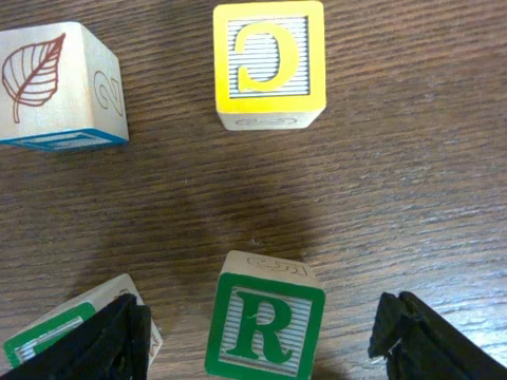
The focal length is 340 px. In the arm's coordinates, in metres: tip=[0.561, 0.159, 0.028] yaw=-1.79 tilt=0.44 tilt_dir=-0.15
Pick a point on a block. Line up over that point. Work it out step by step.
Block: at (51, 69)
Spot straight below the gripper: (243, 311)
Error right in the picture ~ -0.057 m
Error up in the picture ~ 0.070 m
Picture right, in the arm's axes = (cos(yaw), sin(yaw)) = (cos(-1.79), sin(-1.79)) = (-0.217, -0.976)
Picture up, in the arm's axes = (-sin(yaw), cos(yaw)) = (0.976, -0.217)
Move = error right * picture right + error up * picture up = -0.057 * (-0.217, -0.976) + 0.070 * (0.976, -0.217) = (0.081, 0.040) m
Target = tip + move = (0.561, 0.159) + (0.081, 0.040) = (0.642, 0.199) m
Length of the move = sqrt(0.081**2 + 0.040**2) = 0.090 m
Lined up already (within 0.02 m)? 0.090 >= 0.02, so no
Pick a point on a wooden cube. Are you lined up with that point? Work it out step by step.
Wooden cube: at (39, 336)
Spot straight below the gripper: (243, 311)
Error right in the picture ~ -0.060 m
Error up in the picture ~ -0.008 m
Picture right, in the arm's axes = (cos(yaw), sin(yaw)) = (cos(-1.79), sin(-1.79)) = (-0.217, -0.976)
Picture up, in the arm's axes = (-sin(yaw), cos(yaw)) = (0.976, -0.217)
Move = error right * picture right + error up * picture up = -0.060 * (-0.217, -0.976) + (-0.008) * (0.976, -0.217) = (0.005, 0.060) m
Target = tip + move = (0.561, 0.159) + (0.005, 0.060) = (0.566, 0.219) m
Length of the move = sqrt(0.005**2 + 0.060**2) = 0.060 m
Lined up (within 0.02 m)? 0.060 >= 0.02, so no
